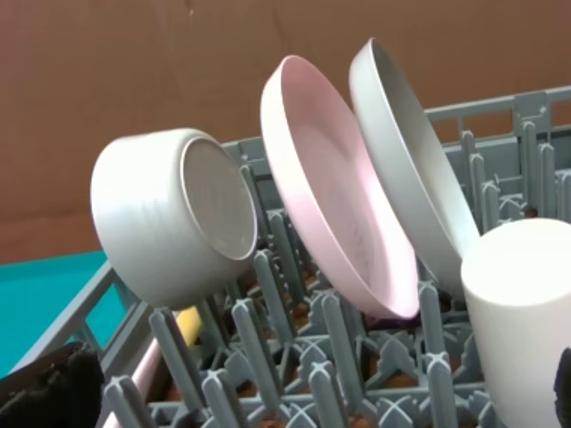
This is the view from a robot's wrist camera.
Question: L/R offset to the cup at (x=550, y=320) from the tips? No need to be exact.
Answer: 9 centimetres right

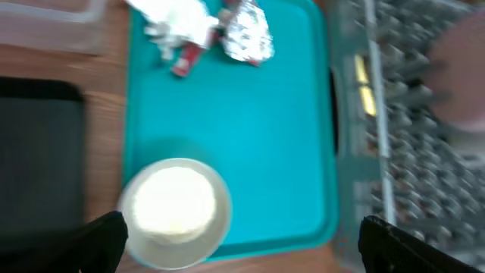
Question: L/R offset to the shallow black tray at (x=38, y=158) from the tips? No need to be exact.
Answer: 23 centimetres left

